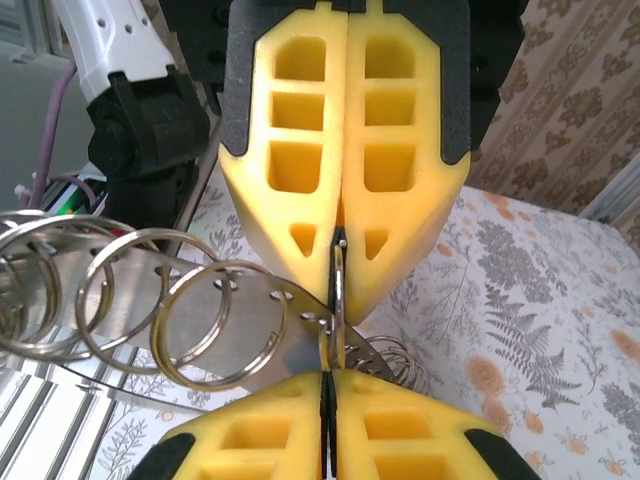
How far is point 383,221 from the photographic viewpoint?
7.6cm

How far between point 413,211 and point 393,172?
0.01 m

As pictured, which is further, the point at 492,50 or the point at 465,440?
the point at 492,50

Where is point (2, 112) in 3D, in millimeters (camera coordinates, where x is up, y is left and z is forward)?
(151, 382, 460)

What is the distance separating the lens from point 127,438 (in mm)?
263

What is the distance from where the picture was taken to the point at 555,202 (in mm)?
779

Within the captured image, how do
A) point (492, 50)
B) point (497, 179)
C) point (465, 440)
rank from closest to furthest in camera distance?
point (465, 440) → point (492, 50) → point (497, 179)

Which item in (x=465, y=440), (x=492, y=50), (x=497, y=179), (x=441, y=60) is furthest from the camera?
(x=497, y=179)

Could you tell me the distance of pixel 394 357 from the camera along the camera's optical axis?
14.52 inches

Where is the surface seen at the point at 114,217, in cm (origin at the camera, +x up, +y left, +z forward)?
(2.1, 19.7, 36.7)

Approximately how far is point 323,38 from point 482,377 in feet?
1.27

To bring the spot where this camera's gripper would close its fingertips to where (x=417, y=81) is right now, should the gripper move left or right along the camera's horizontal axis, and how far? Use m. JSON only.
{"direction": "right", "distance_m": 0.018}

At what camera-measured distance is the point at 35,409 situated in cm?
26.1

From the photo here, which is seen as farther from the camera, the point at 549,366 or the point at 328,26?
the point at 549,366

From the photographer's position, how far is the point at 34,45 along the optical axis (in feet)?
1.87

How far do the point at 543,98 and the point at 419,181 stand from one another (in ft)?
2.27

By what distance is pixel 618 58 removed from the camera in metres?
0.59

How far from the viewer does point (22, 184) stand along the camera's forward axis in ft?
1.28

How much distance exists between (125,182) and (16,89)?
12.33 inches

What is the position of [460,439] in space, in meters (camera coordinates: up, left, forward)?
(-0.031, -0.022, 0.061)

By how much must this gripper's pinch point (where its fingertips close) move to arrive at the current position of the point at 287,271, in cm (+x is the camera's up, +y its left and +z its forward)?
(2.9, 0.8, -1.4)

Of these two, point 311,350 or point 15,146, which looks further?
point 15,146

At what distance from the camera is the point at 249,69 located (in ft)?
0.27

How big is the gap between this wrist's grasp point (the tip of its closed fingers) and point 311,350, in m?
0.01

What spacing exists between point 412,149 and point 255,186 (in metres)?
0.03

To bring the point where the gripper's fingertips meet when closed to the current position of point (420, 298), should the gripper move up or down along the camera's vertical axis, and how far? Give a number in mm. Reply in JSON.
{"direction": "down", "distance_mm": 30}

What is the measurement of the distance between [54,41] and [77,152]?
25.5cm
